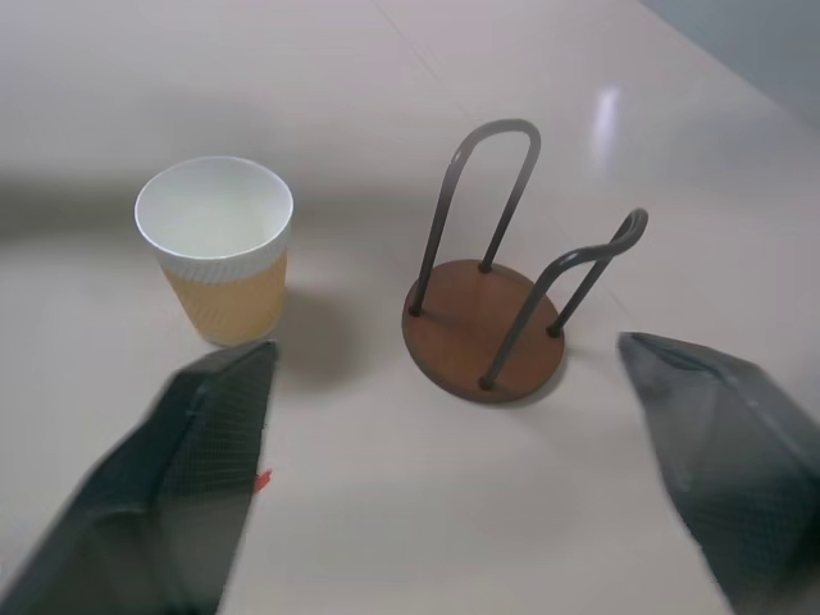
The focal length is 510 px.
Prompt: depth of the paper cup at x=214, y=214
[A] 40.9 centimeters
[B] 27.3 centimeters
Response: B

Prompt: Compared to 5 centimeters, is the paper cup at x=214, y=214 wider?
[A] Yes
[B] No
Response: A

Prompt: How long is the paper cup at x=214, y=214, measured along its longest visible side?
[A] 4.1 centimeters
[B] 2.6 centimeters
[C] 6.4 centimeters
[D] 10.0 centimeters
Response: D

